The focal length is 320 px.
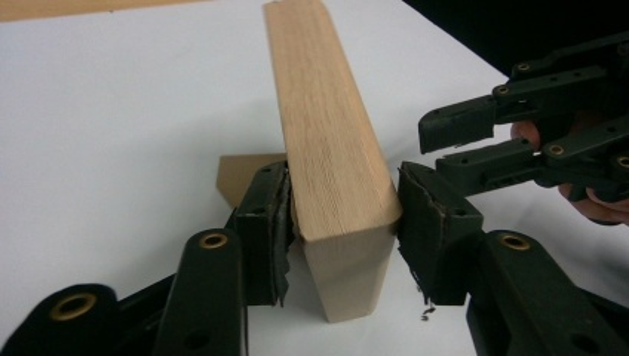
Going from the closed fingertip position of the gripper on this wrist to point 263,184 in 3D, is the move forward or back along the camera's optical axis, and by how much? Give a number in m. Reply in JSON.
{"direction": "back", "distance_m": 0.024}

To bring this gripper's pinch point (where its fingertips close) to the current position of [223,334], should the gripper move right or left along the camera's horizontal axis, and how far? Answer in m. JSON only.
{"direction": "left", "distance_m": 0.024}

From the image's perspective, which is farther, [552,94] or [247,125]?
[247,125]

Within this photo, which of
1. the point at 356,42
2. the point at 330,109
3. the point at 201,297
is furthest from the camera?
the point at 356,42

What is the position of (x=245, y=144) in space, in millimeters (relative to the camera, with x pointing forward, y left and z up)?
(242, 52, 25)

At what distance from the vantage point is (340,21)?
0.406m

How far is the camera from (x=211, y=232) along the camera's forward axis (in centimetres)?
7.5

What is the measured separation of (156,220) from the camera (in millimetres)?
189

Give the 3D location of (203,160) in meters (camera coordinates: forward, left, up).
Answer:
(0.223, 0.077, 0.012)

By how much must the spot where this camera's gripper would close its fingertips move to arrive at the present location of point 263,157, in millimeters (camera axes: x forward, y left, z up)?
(125, 48, 23)

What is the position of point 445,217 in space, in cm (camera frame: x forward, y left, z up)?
(7.2, -2.9, -0.9)

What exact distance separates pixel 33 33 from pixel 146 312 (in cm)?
29.1

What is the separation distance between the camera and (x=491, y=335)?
2.55 inches

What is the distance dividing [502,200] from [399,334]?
0.561 feet

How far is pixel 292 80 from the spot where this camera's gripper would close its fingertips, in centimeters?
5.0

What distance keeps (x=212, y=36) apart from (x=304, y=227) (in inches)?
11.29

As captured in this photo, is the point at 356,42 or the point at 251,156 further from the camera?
the point at 356,42

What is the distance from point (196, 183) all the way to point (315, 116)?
0.130 m

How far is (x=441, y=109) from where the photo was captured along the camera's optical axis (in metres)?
0.171

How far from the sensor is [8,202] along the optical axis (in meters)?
0.171

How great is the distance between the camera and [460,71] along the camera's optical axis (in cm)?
42.0

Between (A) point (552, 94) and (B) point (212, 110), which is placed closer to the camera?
(A) point (552, 94)

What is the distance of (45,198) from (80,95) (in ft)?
0.278

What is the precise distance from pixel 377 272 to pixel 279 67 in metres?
0.090

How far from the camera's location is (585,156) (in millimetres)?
135

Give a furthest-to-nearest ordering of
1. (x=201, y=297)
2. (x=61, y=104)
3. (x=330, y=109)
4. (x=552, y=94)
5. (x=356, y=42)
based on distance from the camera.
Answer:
(x=356, y=42) → (x=61, y=104) → (x=552, y=94) → (x=330, y=109) → (x=201, y=297)

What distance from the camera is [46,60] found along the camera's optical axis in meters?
0.235
